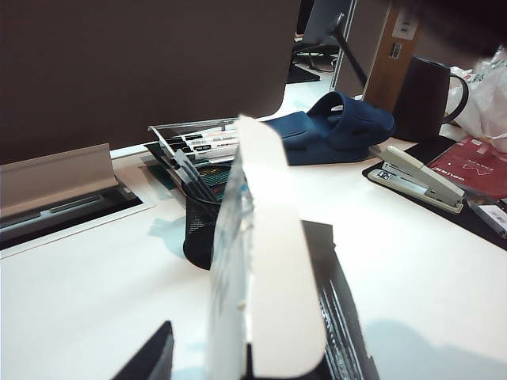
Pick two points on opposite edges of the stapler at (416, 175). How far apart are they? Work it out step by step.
True size ≈ 5.8 cm
Edges: (409, 195), (422, 163)
Size in the image = √((422 − 409)² + (195 − 163)²) = 35 px
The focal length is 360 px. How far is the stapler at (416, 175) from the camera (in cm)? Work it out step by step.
Distance from the camera = focal length × true size / size in the image = 360 × 5.8 / 35 = 59.7 cm
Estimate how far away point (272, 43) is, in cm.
71.4
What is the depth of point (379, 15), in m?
0.854
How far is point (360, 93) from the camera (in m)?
0.952
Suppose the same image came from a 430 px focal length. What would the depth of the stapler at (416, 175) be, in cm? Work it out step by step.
Distance from the camera = focal length × true size / size in the image = 430 × 5.8 / 35 = 71.3 cm
